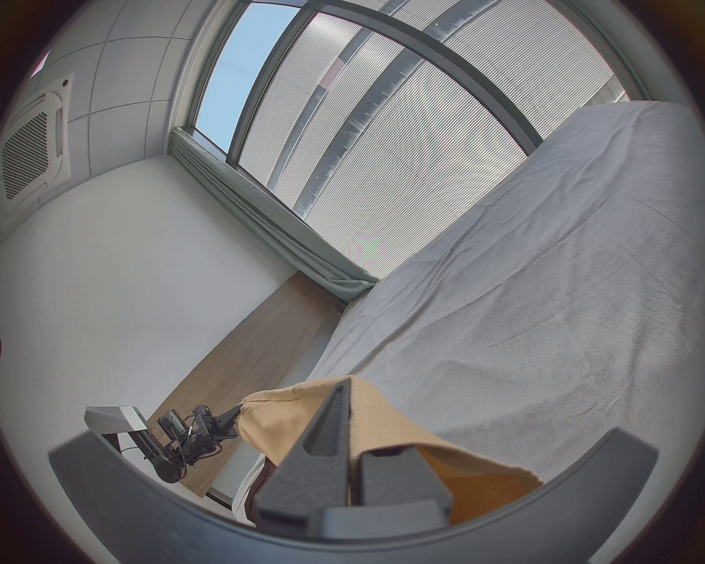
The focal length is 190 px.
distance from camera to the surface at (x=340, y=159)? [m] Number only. 1.079
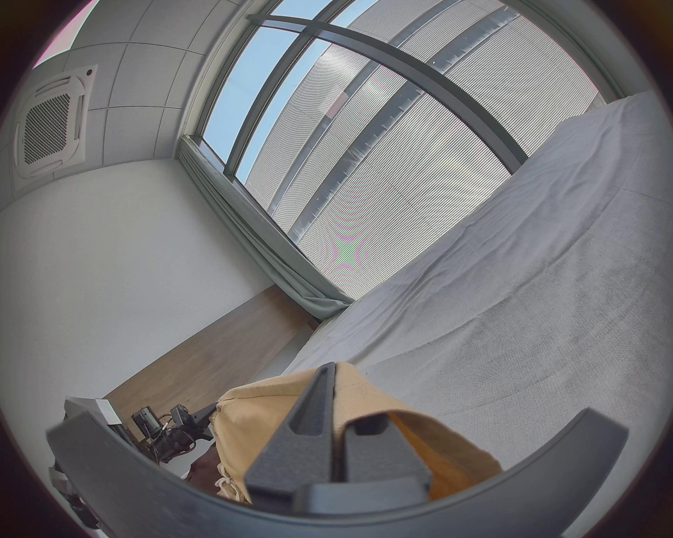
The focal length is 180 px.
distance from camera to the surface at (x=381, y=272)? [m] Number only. 1.138
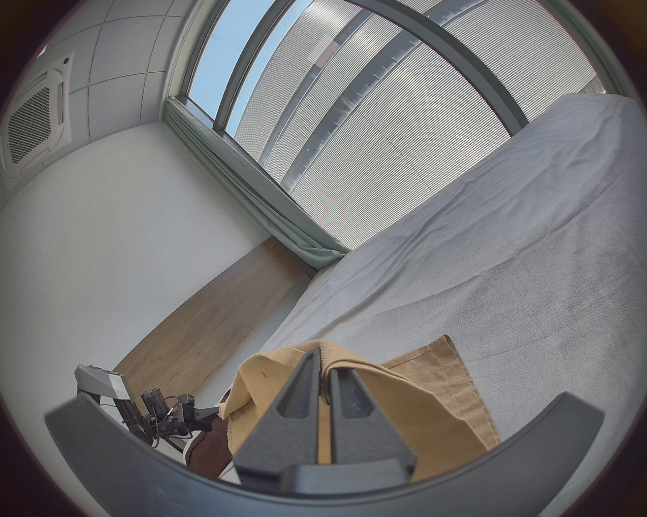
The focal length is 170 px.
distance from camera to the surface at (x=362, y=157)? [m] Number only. 0.929
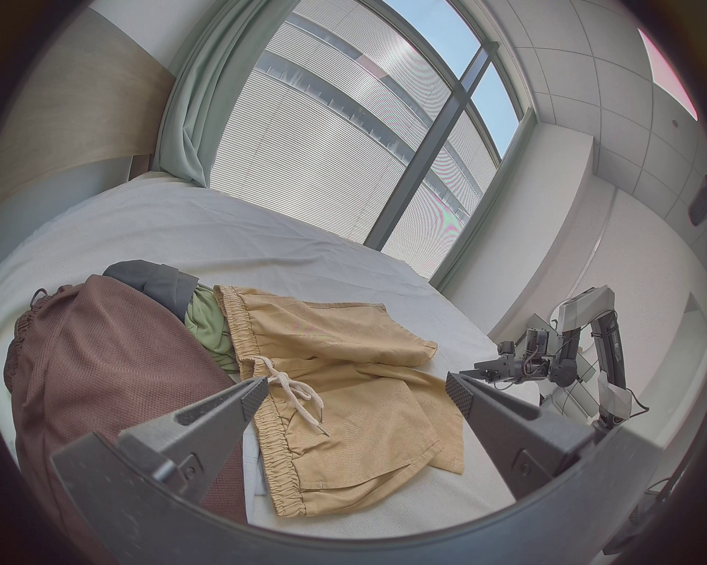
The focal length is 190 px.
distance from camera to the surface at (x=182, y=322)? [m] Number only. 0.185
